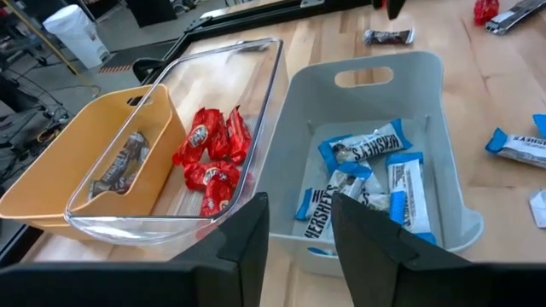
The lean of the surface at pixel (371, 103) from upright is 6°.
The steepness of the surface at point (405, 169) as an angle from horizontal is 17°.
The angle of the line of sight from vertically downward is 46°.
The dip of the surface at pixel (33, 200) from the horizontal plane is 82°.
